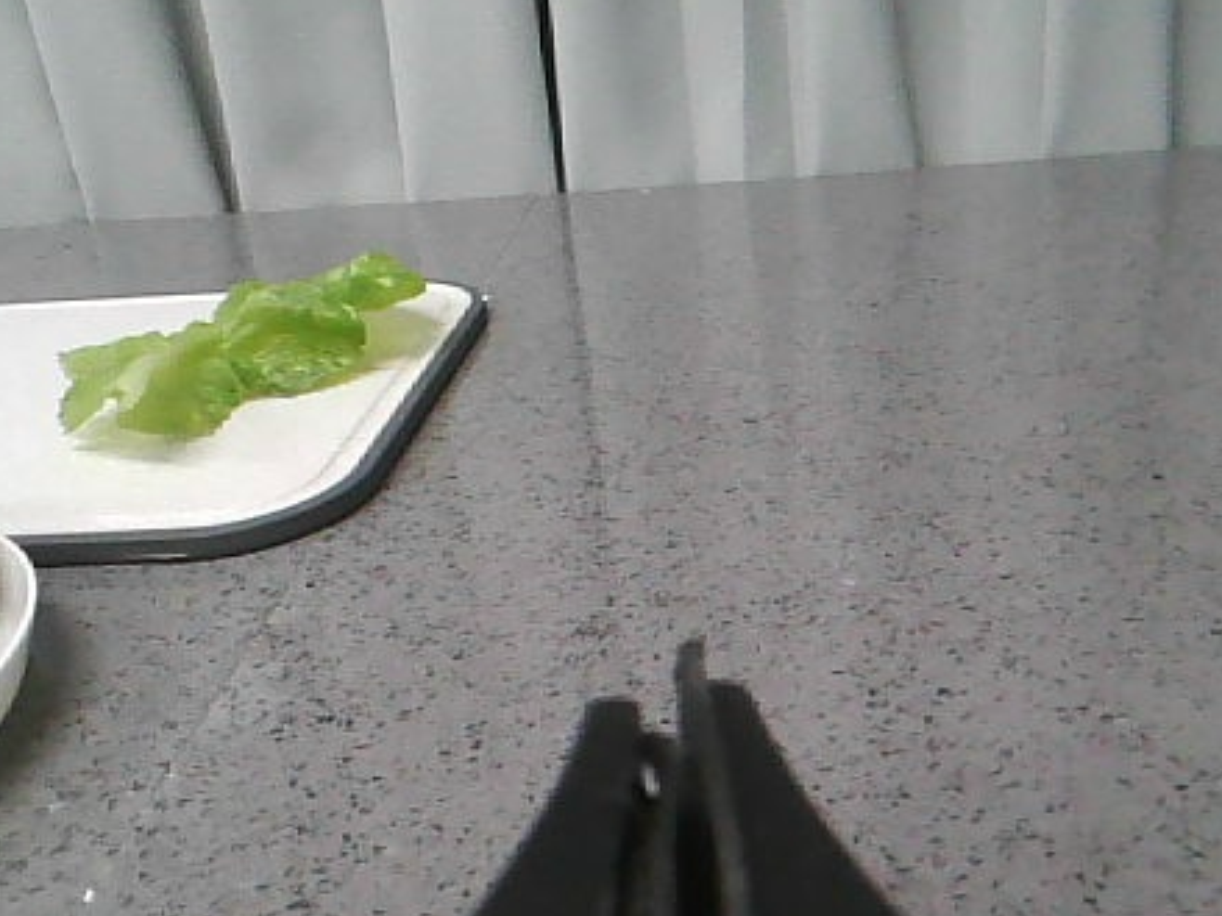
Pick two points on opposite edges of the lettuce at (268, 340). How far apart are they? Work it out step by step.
True size ~ 13.4 cm
Opposite edges: (61, 422), (421, 281)
Size in pixels = sqrt((421 - 61)**2 + (422 - 281)**2) = 387 px
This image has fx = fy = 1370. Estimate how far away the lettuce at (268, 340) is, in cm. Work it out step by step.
Depth = focal length * true size / size in pixels = 1370 * 13.4 / 387 = 47.4 cm
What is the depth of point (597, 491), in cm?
40.1
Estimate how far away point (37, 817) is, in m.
0.282
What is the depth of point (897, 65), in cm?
73.0
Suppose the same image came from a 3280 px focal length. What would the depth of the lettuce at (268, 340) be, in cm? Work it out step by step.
Depth = focal length * true size / size in pixels = 3280 * 13.4 / 387 = 113.6 cm
